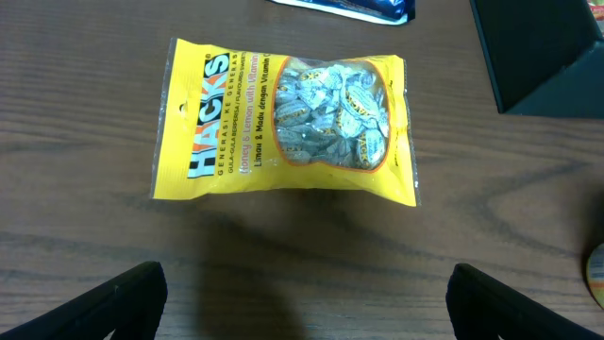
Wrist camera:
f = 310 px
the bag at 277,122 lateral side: Left.
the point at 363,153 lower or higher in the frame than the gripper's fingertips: Higher.
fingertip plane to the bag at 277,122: 10.9 centimetres.
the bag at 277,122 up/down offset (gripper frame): Up by 1.6 centimetres.
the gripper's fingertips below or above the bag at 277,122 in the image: Below.
